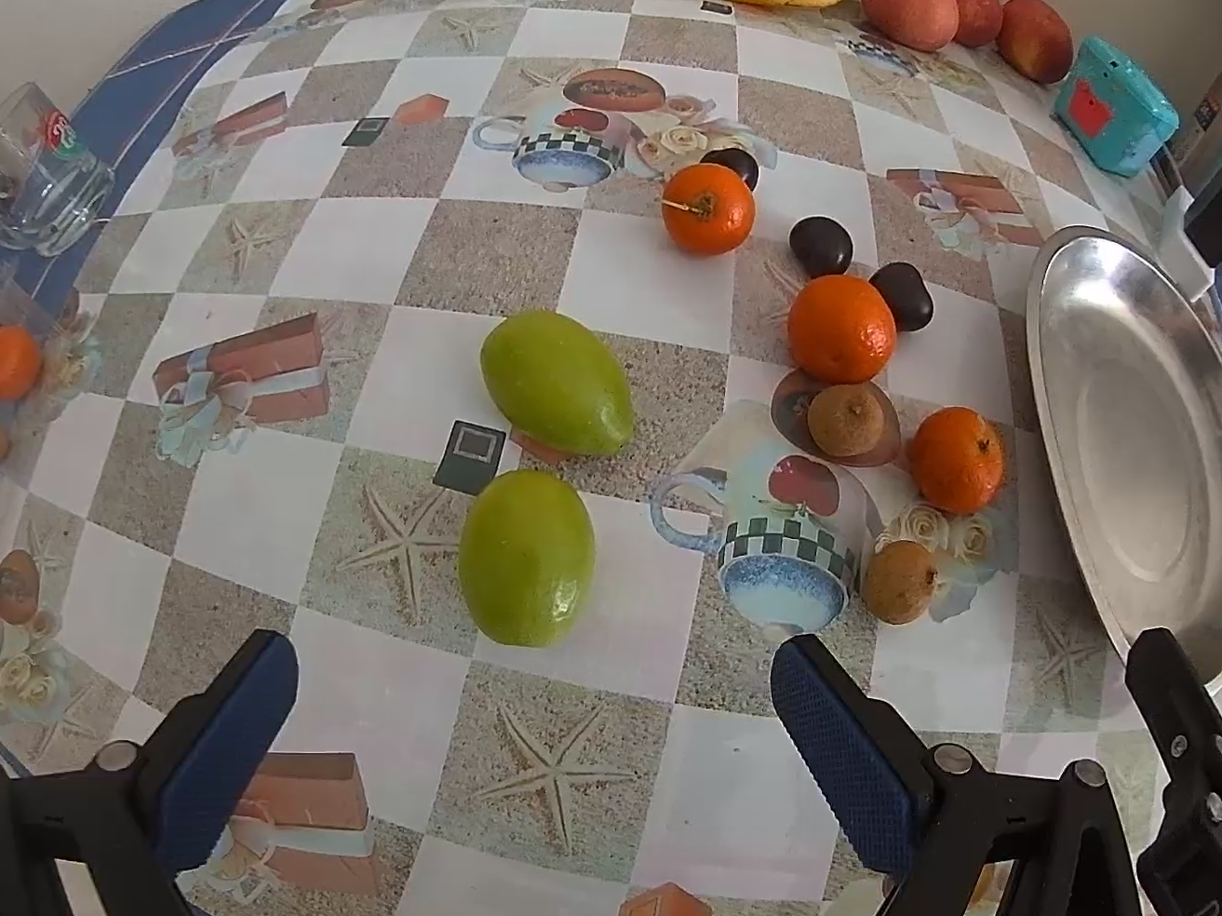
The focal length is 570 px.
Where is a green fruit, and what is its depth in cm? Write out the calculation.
Location: (527, 552)
Opposite edges: (512, 644), (540, 472)
Size in pixels = √((540 - 512)² + (644 - 472)²) = 174 px
Actual size ≈ 4.9 cm
Distance = focal length × actual size / size in pixels = 570 × 4.9 / 174 = 16.1 cm
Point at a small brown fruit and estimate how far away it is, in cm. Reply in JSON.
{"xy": [899, 582], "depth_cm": 14.7}
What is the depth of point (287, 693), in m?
0.100
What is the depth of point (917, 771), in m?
0.061
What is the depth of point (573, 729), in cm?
16.7
